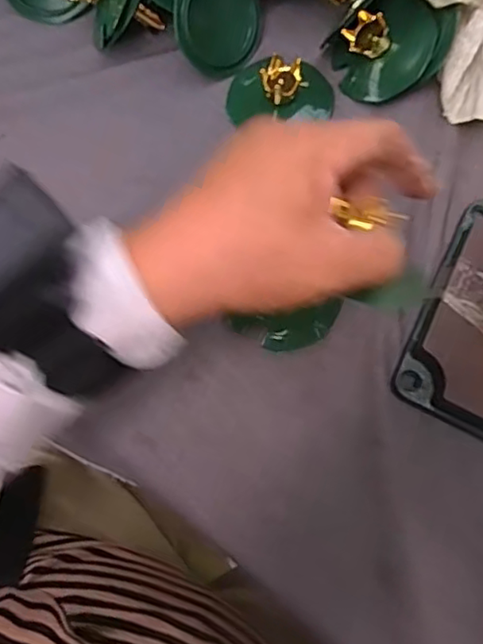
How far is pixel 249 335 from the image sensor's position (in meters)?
0.380

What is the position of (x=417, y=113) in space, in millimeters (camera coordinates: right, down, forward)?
(125, -148, 416)

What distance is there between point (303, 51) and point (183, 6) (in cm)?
10.2

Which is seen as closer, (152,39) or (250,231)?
(250,231)

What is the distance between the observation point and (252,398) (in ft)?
1.206

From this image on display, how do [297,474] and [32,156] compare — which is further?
[32,156]

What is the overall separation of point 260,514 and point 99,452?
0.332ft

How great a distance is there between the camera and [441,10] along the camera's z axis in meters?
0.381

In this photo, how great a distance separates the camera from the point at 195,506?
35.7 cm

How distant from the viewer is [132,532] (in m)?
0.473

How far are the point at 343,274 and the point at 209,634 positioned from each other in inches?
9.84

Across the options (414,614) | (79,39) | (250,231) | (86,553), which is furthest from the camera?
(79,39)

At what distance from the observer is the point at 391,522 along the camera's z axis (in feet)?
1.134

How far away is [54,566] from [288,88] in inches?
13.75

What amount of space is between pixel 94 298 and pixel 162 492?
0.586 ft

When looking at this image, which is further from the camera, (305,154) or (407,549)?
(407,549)

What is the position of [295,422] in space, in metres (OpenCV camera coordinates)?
(0.032, 0.060, 0.364)

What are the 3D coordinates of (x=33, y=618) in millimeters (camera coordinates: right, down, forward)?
(-85, 121, 251)

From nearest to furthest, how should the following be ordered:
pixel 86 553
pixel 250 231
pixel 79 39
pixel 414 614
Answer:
1. pixel 250 231
2. pixel 414 614
3. pixel 86 553
4. pixel 79 39

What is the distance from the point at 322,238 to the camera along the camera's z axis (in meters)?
0.232

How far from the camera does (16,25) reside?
0.446 metres

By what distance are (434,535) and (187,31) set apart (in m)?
0.355

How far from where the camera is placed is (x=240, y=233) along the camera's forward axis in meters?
0.224
